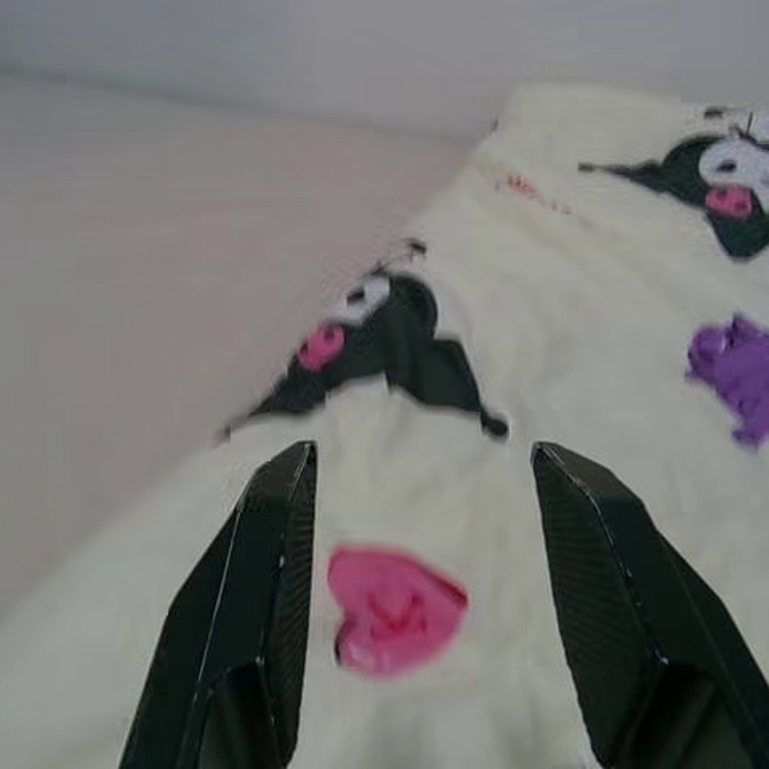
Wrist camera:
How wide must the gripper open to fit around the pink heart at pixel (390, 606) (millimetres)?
58 millimetres
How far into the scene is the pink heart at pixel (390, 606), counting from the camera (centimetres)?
30.5 centimetres
